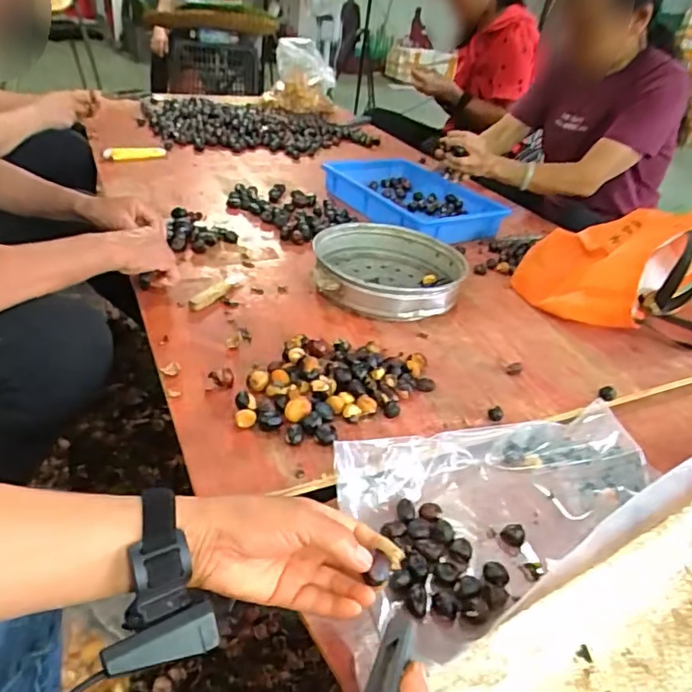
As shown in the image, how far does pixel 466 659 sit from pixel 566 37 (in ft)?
4.587

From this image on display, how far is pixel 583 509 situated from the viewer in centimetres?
57.2

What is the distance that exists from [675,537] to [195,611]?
43.9 centimetres

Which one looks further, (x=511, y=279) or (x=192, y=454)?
(x=511, y=279)

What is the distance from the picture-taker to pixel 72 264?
0.649m

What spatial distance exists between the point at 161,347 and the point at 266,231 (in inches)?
17.24

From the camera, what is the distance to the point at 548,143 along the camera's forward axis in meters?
1.434

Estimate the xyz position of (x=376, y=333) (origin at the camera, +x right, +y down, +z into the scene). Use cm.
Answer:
(4.4, -1.8, 76.7)

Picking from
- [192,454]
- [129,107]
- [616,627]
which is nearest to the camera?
[616,627]

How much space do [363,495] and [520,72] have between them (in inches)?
72.13

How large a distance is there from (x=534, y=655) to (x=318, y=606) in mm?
175

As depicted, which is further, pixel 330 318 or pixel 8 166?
pixel 8 166

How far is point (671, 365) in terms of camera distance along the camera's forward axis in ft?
2.636

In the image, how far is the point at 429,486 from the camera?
0.578 meters

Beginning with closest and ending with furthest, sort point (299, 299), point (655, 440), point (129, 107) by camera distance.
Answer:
point (655, 440), point (299, 299), point (129, 107)

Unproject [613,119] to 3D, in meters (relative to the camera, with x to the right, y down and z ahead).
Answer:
(0.626, -0.530, 1.270)

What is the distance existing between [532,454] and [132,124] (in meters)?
1.439

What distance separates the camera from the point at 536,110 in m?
1.484

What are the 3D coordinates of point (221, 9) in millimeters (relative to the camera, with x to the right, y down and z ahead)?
(-564, -1520, 2454)

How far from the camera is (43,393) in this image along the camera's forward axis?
599 millimetres

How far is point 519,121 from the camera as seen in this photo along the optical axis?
1520 mm

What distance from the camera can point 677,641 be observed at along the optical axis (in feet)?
1.469

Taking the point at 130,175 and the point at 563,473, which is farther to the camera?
the point at 130,175
